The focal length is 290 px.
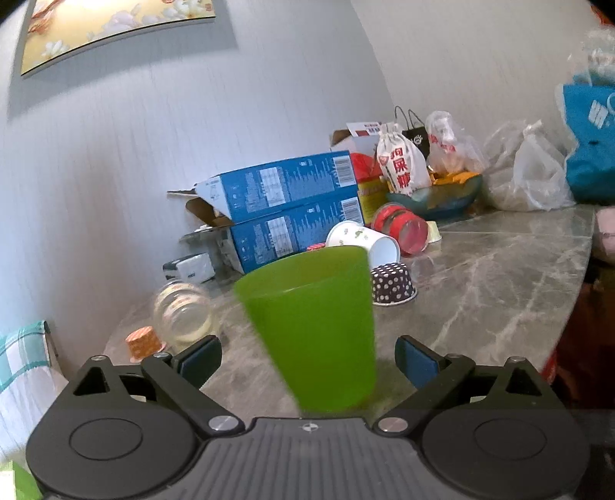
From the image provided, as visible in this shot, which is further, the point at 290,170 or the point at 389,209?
the point at 290,170

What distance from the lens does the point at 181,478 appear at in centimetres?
3.9

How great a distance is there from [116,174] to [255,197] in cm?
42.7

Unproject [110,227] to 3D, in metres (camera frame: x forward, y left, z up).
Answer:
(0.616, 0.514, 0.117)

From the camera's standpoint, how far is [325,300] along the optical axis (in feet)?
0.404

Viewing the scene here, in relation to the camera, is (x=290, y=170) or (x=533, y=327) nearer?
(x=533, y=327)

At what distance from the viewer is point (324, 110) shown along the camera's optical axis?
88.7 cm

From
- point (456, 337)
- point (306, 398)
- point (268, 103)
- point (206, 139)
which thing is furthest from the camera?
point (268, 103)

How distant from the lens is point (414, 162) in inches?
22.11

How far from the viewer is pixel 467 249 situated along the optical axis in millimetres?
349

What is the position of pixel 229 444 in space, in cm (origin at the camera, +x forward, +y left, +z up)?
(5.1, 1.6, -3.6)

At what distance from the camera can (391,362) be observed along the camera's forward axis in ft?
0.588

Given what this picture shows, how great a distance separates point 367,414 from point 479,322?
0.373ft

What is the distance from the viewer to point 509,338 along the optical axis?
0.155m

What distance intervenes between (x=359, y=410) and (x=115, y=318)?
0.736m

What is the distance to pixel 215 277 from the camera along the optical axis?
630 mm

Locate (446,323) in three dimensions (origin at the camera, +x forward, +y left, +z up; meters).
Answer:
(0.202, -0.108, -0.040)

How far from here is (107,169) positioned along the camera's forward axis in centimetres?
59.0

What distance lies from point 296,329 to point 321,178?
0.528 m

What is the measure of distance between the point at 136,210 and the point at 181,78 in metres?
0.417

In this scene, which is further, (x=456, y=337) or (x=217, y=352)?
(x=456, y=337)

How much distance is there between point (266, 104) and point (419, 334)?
0.848 meters

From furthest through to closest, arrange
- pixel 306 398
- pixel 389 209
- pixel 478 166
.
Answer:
pixel 478 166, pixel 389 209, pixel 306 398
